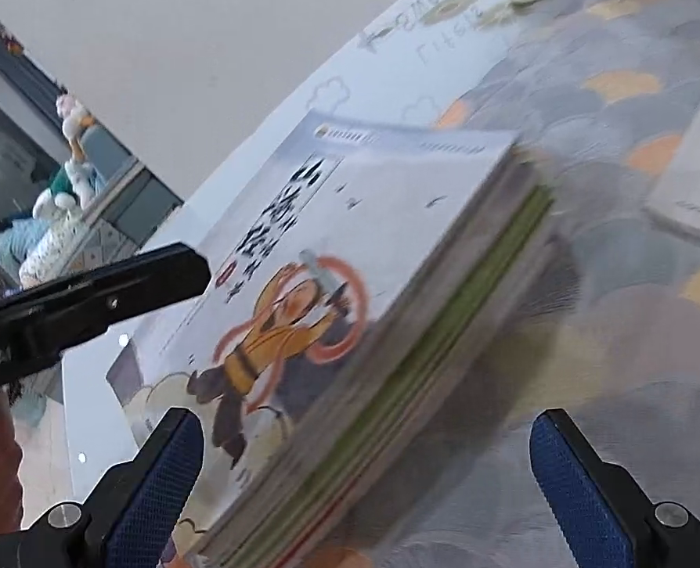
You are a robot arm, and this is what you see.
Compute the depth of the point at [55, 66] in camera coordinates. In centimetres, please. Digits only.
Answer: 111.3
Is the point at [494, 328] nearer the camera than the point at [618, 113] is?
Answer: yes
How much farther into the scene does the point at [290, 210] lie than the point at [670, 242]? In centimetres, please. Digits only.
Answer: 7.5
